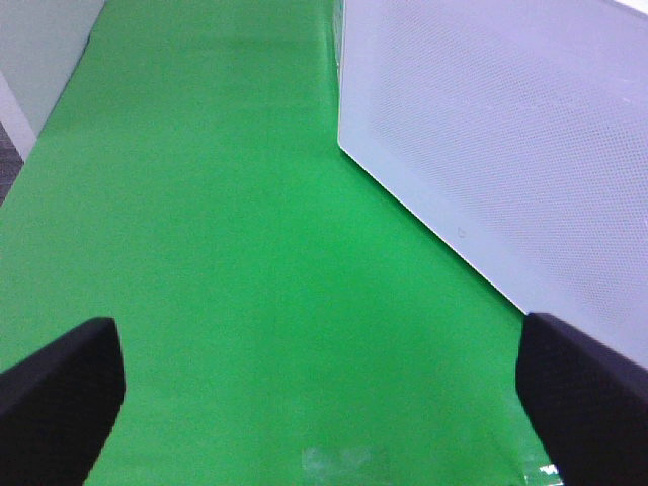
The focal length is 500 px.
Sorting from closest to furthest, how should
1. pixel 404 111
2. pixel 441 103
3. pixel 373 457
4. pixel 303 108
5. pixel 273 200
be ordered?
pixel 373 457 < pixel 441 103 < pixel 404 111 < pixel 273 200 < pixel 303 108

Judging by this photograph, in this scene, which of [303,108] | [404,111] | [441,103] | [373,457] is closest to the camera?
[373,457]

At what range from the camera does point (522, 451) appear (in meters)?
0.336

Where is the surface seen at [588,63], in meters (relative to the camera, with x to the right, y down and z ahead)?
(0.145, -0.085, 0.274)

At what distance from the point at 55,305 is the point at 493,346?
0.355 meters

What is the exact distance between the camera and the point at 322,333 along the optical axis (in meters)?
0.397

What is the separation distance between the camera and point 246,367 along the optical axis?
0.378 m

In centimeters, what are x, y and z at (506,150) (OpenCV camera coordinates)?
(12.7, -4.9, 34.6)

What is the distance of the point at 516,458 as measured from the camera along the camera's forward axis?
1.093 feet

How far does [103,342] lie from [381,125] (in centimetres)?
38.5

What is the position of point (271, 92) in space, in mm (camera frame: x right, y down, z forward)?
(-63, -160, 624)

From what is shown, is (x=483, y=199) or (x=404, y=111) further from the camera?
(x=404, y=111)

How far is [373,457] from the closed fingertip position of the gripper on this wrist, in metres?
0.250

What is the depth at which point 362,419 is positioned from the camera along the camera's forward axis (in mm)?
351

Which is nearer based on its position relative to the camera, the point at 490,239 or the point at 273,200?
the point at 490,239

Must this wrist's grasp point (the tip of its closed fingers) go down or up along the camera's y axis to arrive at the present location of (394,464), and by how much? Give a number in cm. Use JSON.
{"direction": "down", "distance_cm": 12.8}

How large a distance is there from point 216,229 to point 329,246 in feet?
0.358

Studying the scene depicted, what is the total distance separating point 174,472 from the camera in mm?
330

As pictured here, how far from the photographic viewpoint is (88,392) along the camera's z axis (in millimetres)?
104

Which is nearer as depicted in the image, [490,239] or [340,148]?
[490,239]

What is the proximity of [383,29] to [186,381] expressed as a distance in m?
0.313

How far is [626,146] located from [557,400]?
22.0cm

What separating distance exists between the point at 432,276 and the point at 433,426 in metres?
0.128

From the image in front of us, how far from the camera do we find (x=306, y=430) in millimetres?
346

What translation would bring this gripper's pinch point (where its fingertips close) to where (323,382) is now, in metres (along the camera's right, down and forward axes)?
(0.001, 0.087, 0.249)

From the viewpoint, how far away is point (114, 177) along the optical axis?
20.54 inches

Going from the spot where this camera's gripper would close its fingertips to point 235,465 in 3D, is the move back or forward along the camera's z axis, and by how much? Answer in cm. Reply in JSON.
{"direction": "forward", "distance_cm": 21.1}
